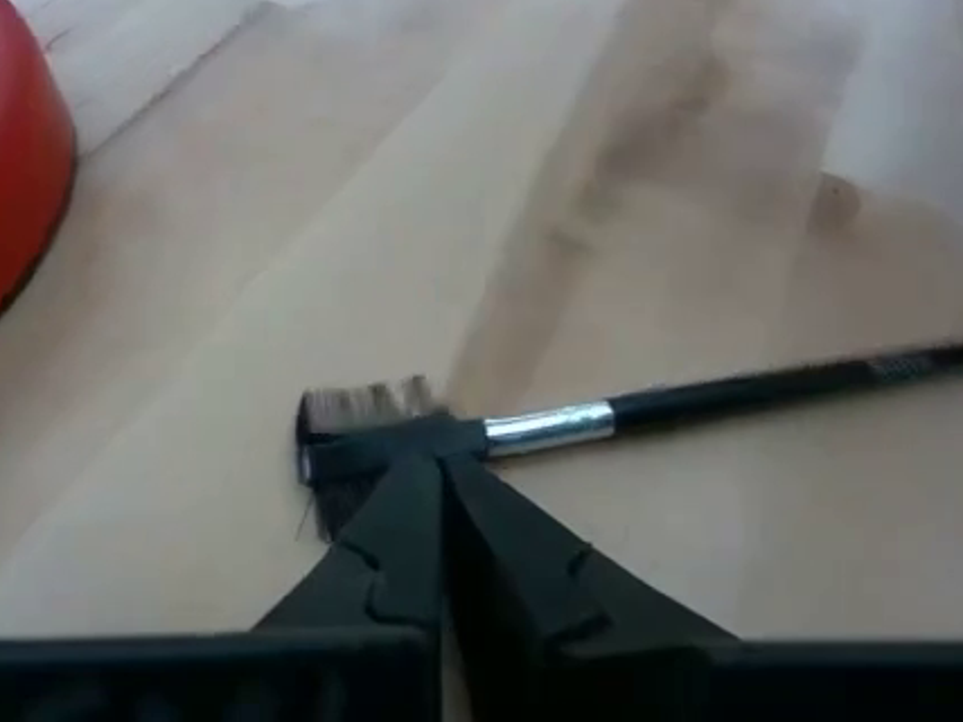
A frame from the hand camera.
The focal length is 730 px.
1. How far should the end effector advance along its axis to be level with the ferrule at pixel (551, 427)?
9 mm in the pointing direction.
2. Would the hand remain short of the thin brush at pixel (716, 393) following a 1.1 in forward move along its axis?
No
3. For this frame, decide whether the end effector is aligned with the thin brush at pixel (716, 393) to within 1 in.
No
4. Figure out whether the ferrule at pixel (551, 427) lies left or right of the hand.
Confirmed: right.
